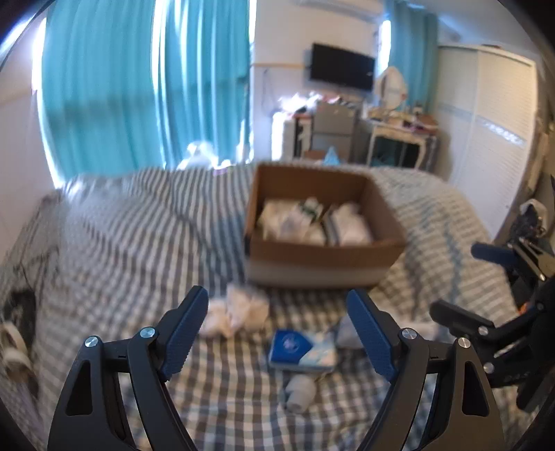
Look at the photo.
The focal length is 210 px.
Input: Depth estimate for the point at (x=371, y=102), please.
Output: 1814 mm
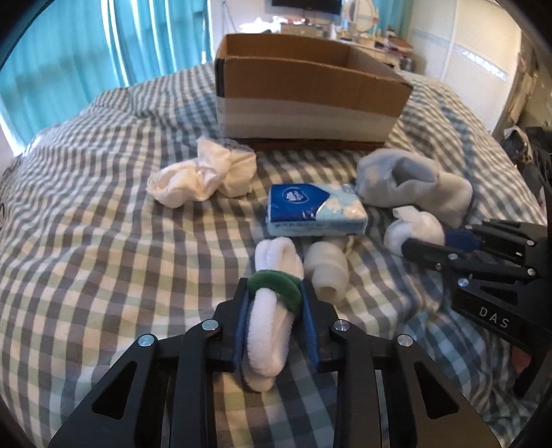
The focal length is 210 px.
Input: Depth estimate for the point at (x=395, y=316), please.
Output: 116 mm
